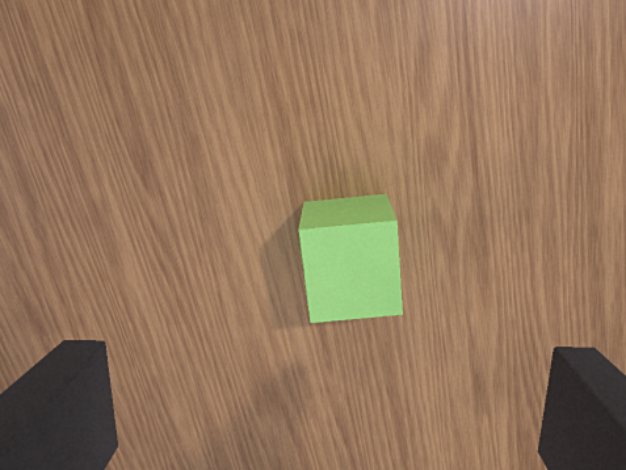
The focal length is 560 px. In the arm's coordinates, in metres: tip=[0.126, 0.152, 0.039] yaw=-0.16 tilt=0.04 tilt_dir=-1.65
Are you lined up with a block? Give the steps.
Block: pixel (351, 259)
Spot straight below the gripper: (330, 243)
Offset right in the picture ≈ 0.008 m
Offset up in the picture ≈ -0.006 m
Picture right, in the arm's axes = (cos(yaw), sin(yaw)) = (cos(-0.16), sin(-0.16)) = (0.987, -0.159)
Picture up, in the arm's axes = (-sin(yaw), cos(yaw)) = (0.159, 0.987)
Move = offset right × picture right + offset up × picture up = 0.008 × (0.987, -0.159) + (-0.006) × (0.159, 0.987) = (0.007, -0.007) m
Goal = tip + move = (0.126, 0.152) + (0.007, -0.007) = (0.133, 0.145) m
Distance to move = √(0.007² + (-0.007)²) = 0.010 m
Lined up (within 0.02 m)? 0.010 < 0.02, so yes
